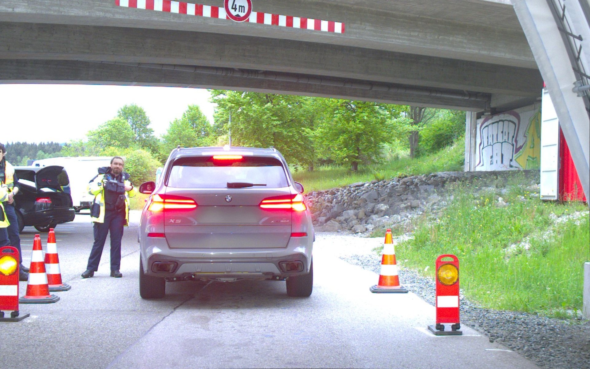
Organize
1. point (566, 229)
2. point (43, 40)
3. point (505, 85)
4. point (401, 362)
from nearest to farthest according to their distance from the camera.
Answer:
point (401, 362) → point (566, 229) → point (43, 40) → point (505, 85)

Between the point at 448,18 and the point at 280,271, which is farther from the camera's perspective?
the point at 448,18

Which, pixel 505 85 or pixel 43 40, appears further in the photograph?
pixel 505 85

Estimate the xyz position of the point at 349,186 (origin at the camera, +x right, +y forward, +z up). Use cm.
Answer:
(233, 4311, -24)

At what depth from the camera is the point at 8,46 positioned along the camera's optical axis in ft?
86.3

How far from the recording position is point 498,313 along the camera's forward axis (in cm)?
1124

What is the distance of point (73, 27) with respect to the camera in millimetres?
27161

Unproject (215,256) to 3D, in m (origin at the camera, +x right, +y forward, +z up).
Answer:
(-0.81, 11.08, -0.79)

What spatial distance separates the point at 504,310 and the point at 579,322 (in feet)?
2.82

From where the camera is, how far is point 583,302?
12287 mm

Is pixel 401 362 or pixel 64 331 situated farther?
pixel 64 331

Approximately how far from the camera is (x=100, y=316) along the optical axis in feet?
35.9

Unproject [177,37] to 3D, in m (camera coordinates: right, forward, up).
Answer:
(-3.16, 28.73, 3.89)

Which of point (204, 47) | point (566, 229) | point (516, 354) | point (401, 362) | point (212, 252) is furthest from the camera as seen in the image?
point (204, 47)

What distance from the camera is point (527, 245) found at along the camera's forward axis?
56.7 feet

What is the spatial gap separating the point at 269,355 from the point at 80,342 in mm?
1782

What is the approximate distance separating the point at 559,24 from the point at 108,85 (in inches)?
977

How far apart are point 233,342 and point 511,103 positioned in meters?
32.4

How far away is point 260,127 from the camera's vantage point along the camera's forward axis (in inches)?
2013

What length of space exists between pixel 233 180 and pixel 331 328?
2330 millimetres

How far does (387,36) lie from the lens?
26.2 meters

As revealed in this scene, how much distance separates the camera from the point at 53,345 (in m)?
9.04

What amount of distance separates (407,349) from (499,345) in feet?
2.69
